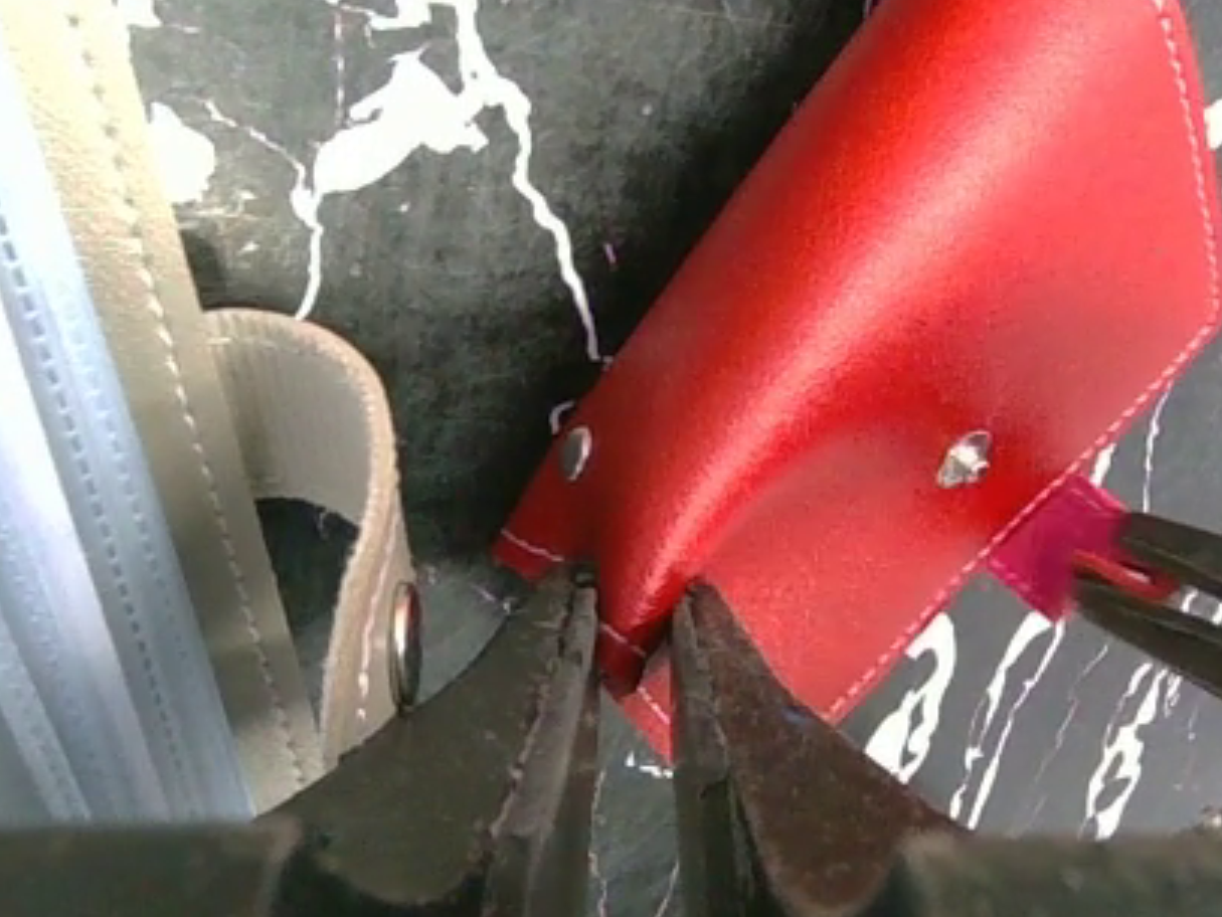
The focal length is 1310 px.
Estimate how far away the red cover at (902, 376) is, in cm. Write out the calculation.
True size ≈ 10.5 cm
Endpoints: (641, 725), (1179, 9)
Apparent size = √((1179 − 641)² + (725 − 9)²) = 896 px
Distance from the camera = focal length × true size ÷ apparent size = 1310 × 10.5 ÷ 896 = 15.4 cm
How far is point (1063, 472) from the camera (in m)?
0.18
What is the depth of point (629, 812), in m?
0.20
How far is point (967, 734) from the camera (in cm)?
26.7
